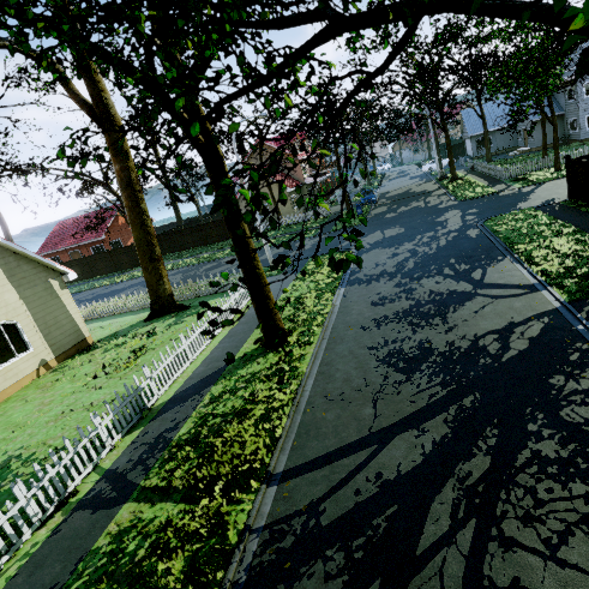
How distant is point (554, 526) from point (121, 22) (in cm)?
940

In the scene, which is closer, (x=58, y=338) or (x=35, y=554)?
(x=35, y=554)

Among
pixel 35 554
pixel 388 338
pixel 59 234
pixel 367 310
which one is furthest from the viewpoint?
pixel 59 234

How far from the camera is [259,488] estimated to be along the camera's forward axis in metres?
7.30

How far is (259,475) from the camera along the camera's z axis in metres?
7.57

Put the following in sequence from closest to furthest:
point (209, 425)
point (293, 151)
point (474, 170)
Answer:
1. point (293, 151)
2. point (209, 425)
3. point (474, 170)

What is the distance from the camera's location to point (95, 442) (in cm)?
958

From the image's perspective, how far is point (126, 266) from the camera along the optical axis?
42.2 meters

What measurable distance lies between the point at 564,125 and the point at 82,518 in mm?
49847

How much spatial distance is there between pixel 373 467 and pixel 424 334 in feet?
15.9

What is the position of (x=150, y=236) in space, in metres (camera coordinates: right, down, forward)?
(-6.91, -2.84, 19.25)

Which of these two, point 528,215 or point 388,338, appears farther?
point 528,215

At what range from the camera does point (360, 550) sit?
5.60 meters

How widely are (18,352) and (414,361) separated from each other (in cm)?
1520

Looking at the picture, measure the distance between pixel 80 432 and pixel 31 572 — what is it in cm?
271

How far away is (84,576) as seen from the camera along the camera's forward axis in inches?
264

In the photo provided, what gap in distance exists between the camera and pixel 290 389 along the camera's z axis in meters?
10.2

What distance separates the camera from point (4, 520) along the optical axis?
7583mm

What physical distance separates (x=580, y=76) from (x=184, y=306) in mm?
19789

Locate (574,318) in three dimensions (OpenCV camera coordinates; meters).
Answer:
(7.07, 0.61, 9.15)

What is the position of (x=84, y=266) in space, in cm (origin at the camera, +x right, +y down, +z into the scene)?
(-2249, -308, 4357)

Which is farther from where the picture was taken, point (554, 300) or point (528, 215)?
point (528, 215)

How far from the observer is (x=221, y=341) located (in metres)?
14.6
